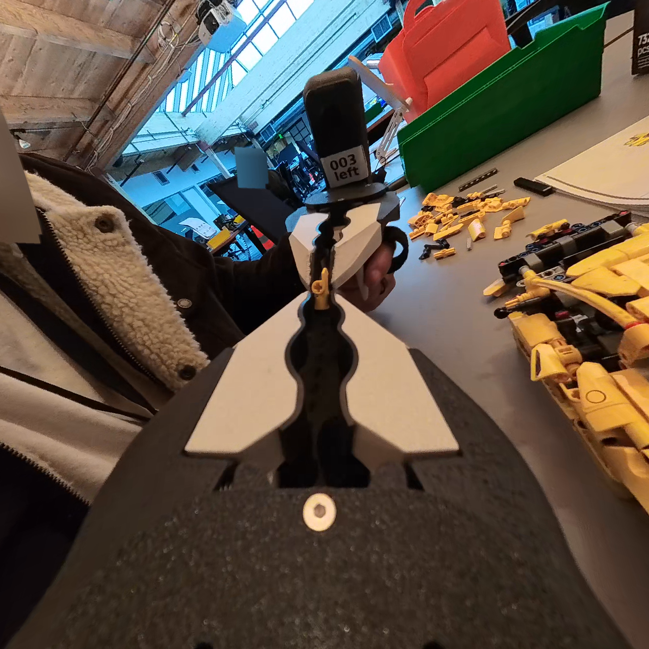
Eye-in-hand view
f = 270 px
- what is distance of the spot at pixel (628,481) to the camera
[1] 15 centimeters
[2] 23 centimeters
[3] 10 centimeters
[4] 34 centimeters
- [3] 10 centimeters
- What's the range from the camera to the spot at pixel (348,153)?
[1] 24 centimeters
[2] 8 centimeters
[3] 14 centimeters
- [1] 24 centimeters
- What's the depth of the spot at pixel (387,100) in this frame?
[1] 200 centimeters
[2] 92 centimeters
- [2] 92 centimeters
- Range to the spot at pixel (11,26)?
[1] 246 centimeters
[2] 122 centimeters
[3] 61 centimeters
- [1] 246 centimeters
